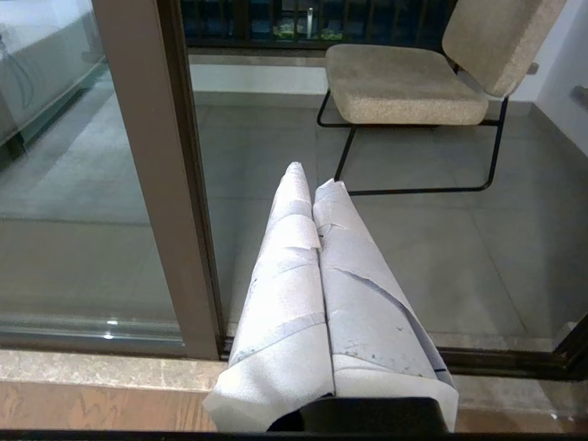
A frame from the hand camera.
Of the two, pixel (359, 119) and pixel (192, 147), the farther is pixel (359, 119).
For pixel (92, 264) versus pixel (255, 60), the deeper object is pixel (255, 60).
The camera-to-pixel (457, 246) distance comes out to 1.43 m.
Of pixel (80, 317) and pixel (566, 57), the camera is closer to pixel (80, 317).
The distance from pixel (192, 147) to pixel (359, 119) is 0.89 m.
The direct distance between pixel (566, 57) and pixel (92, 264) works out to 2.24 m.
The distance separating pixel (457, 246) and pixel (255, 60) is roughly 1.37 m.
